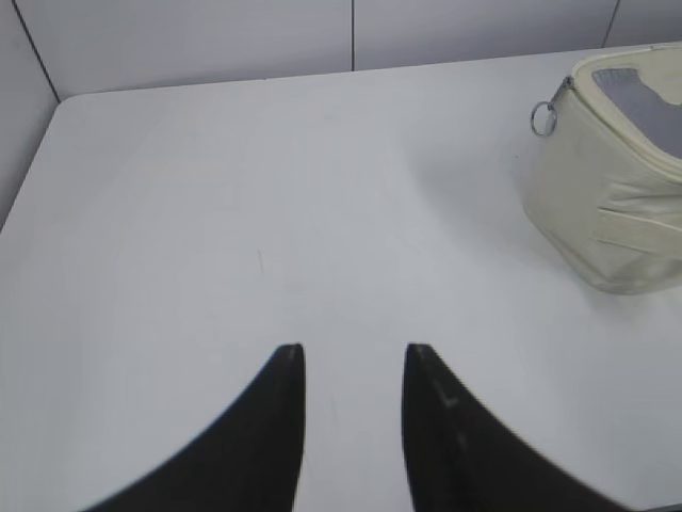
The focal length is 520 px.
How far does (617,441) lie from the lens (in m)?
0.33

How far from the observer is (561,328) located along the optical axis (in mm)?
396

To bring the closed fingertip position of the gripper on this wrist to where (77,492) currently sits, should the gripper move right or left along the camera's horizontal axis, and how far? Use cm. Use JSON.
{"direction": "left", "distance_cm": 16.2}

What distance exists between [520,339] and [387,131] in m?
0.30

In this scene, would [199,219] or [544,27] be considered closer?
[199,219]

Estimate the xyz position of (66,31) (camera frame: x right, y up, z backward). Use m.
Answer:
(-0.313, 0.236, -0.604)

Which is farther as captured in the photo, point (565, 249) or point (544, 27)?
point (544, 27)

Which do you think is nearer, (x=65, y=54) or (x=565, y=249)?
(x=565, y=249)

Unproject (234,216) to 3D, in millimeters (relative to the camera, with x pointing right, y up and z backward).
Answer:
(-101, 22, -501)

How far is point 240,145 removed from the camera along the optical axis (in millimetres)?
589

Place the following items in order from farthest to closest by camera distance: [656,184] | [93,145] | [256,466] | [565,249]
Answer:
[93,145]
[565,249]
[656,184]
[256,466]

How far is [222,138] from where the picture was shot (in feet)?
1.97

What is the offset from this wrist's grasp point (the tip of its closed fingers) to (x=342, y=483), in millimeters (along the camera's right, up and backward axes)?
(-2, -112, -198)

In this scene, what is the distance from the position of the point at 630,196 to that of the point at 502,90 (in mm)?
344

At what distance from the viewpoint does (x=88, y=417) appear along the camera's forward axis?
35.6 cm

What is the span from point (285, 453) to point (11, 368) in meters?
0.38

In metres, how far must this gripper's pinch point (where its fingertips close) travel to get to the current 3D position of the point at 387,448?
0.23

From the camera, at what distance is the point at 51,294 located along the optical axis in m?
0.44

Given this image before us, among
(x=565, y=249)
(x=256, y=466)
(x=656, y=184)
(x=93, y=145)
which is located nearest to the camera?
(x=256, y=466)

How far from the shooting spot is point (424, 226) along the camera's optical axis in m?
0.48

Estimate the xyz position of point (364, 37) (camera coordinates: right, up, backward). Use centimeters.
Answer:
(3.1, 25.7, -67.4)

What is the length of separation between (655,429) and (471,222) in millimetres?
218

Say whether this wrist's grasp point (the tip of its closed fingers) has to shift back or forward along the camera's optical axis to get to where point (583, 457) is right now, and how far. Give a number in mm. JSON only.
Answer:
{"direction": "forward", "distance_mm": 206}

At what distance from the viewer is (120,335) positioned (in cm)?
40.5

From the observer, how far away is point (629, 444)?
0.33 metres

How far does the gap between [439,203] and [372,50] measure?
0.930ft

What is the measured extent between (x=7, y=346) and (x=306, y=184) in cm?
28.9
